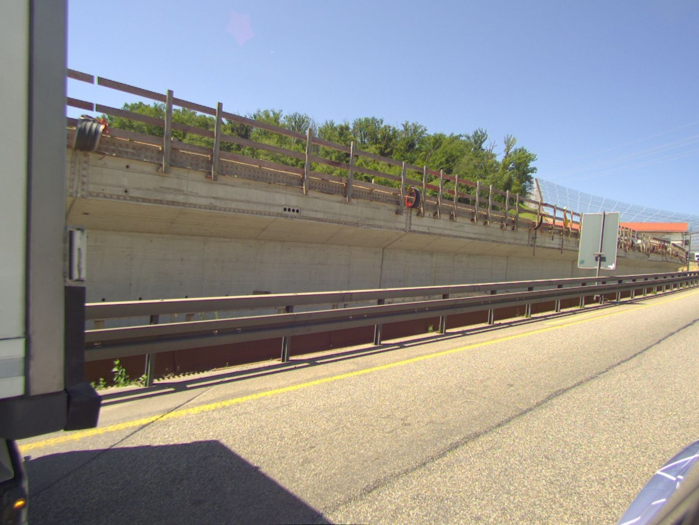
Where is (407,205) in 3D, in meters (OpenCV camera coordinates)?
(1.93, -1.85, 14.75)

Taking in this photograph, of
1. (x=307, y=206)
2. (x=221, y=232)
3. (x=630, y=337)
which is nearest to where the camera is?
(x=630, y=337)

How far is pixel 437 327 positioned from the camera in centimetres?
997

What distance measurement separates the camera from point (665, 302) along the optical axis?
16197mm

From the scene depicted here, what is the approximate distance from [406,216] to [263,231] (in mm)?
5422

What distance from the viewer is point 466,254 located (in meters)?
19.7

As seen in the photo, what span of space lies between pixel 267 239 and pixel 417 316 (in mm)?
5651

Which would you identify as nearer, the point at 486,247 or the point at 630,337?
the point at 630,337

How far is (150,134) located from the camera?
141 centimetres

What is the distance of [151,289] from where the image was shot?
9.84 m

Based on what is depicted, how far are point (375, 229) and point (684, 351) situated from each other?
26.8ft

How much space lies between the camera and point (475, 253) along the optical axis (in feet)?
66.3

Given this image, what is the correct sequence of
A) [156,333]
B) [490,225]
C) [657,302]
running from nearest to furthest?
[156,333] → [657,302] → [490,225]

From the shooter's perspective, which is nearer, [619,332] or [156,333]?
[619,332]

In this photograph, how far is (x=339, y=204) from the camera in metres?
12.5

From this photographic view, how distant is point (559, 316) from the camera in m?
11.9

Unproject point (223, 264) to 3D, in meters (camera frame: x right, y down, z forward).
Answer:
(-3.30, 0.05, 11.15)

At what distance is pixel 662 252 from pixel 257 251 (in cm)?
5190

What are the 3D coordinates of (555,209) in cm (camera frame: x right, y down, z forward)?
(1095, -271, 2383)

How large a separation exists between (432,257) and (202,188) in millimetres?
10687

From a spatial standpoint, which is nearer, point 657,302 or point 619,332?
point 619,332

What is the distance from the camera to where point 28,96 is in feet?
3.63

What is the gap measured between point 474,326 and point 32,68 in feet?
32.3
